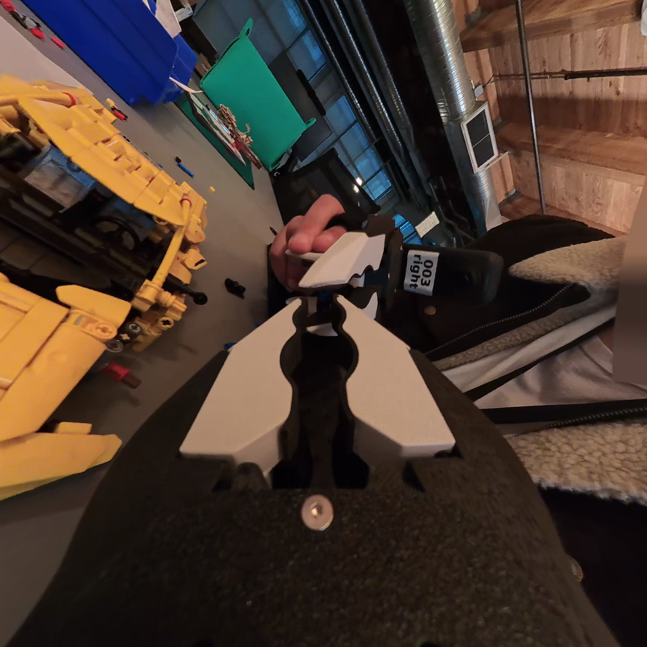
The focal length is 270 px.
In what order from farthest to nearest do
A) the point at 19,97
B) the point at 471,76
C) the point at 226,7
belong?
the point at 226,7 > the point at 471,76 > the point at 19,97

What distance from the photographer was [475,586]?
41 millimetres

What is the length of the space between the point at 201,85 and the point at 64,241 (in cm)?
139.2

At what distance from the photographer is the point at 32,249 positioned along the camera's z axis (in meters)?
0.098

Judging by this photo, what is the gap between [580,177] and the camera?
3186mm

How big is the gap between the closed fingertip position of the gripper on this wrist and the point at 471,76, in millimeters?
4989

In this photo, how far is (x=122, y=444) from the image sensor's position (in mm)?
123

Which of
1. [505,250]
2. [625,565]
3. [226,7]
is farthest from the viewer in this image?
[226,7]

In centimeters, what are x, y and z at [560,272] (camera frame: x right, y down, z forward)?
(23.8, -5.1, 27.2)

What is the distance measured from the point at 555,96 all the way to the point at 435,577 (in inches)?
180.74

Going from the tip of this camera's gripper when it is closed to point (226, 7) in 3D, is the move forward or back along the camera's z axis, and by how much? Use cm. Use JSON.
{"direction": "forward", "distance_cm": 445.7}

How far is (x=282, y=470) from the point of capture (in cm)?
18.1

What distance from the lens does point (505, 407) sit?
0.269 m

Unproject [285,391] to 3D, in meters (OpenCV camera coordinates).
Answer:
(-0.011, 0.020, 0.079)

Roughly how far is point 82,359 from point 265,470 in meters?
0.074

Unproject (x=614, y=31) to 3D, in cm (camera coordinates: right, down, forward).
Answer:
(234.7, -235.5, 219.2)

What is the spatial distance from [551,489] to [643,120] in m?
3.957

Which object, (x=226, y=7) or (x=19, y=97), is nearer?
(x=19, y=97)

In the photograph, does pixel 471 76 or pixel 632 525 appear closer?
pixel 632 525

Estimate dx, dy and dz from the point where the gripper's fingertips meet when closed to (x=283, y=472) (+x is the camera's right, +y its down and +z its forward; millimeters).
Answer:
(-27, 113, 28)

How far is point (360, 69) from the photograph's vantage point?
4.718 m

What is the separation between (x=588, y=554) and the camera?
0.177m

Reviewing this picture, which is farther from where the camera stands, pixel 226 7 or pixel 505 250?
pixel 226 7

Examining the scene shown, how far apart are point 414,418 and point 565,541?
21.9 centimetres

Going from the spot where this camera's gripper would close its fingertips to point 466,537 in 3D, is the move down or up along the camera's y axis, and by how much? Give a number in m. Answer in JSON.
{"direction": "down", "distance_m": 0.051}

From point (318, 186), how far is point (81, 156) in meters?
1.382

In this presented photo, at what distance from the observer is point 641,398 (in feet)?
0.704
